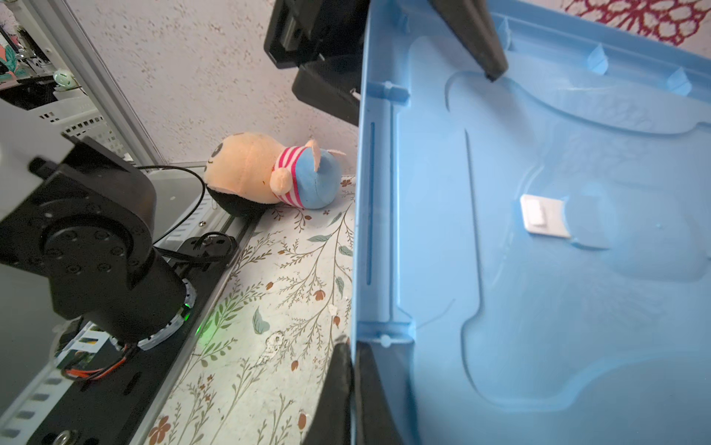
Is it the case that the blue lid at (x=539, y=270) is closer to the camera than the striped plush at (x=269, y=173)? Yes
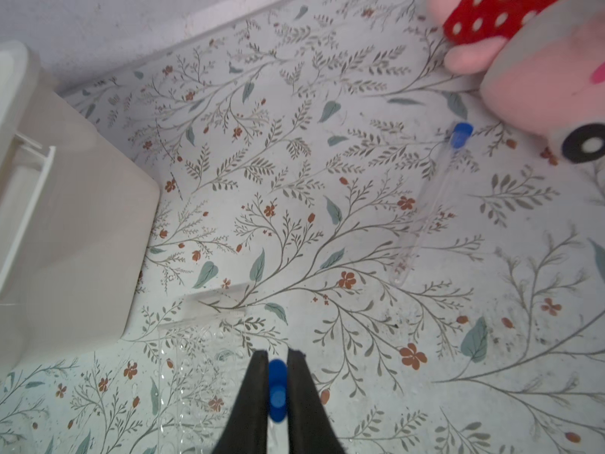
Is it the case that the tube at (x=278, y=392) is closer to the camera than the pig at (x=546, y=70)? Yes
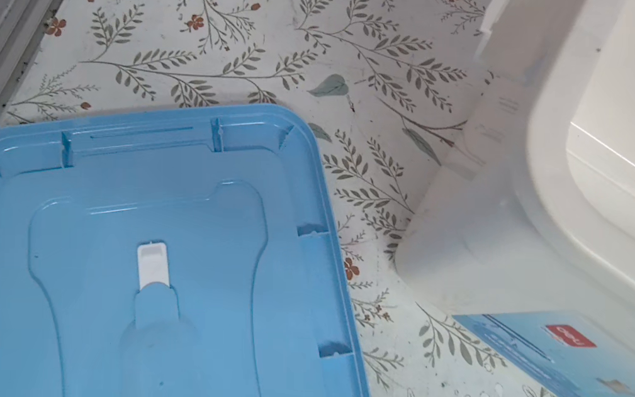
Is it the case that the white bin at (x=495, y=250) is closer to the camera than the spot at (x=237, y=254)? Yes
